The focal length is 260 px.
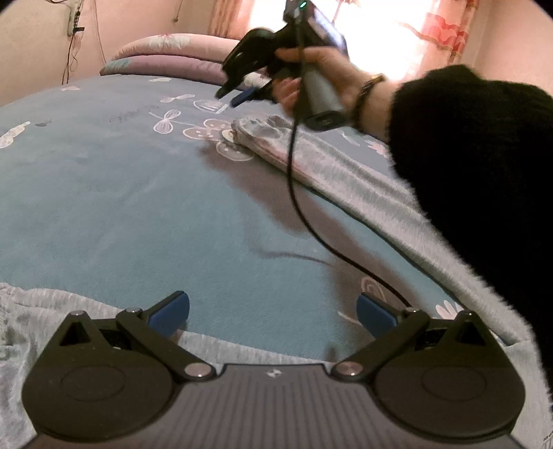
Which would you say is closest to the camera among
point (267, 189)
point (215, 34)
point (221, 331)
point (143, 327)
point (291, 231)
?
point (143, 327)

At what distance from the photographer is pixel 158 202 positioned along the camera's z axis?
236mm

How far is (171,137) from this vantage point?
0.355 metres

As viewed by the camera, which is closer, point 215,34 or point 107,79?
point 107,79

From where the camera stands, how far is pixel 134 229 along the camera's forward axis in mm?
199

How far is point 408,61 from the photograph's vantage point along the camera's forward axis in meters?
1.689

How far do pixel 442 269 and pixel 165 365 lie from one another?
1.055 ft

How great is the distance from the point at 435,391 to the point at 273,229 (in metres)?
0.217

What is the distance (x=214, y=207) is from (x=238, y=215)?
2.6 centimetres

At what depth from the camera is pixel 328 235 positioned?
0.886 ft

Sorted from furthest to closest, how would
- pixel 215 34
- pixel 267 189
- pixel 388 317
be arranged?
pixel 215 34
pixel 267 189
pixel 388 317

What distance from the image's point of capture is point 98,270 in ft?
0.520

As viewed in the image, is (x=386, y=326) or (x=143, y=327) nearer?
(x=143, y=327)

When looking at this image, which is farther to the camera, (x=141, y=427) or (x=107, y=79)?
(x=107, y=79)

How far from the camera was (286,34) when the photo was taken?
21.5 centimetres

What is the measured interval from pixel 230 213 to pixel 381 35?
7.784 ft

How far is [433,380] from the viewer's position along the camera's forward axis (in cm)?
4.6

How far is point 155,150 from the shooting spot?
0.313 m

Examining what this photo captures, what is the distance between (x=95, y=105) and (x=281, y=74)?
1.443 feet

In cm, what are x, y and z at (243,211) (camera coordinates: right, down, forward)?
(-3.1, -2.2, 26.2)

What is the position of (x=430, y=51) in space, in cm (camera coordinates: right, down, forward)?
(140.4, -162.6, 155.2)

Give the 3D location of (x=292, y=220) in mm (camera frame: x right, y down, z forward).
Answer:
(20, -13, 273)

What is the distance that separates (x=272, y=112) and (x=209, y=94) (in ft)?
0.636
